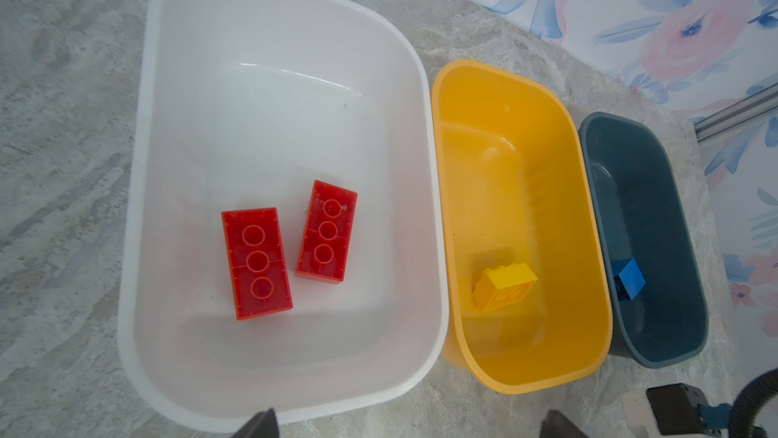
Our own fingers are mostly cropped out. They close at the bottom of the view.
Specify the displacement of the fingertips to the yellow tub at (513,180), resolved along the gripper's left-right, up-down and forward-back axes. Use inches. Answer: right: 4.7 inches; up: 0.5 inches; forward: 10.4 inches
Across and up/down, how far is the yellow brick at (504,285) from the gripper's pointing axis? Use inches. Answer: right: 3.3 inches; down: 1.7 inches
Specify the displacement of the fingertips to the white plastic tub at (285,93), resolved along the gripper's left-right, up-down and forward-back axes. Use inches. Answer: left: 3.7 inches; up: 3.6 inches; forward: 8.1 inches
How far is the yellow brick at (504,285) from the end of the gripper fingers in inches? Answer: 6.9 inches
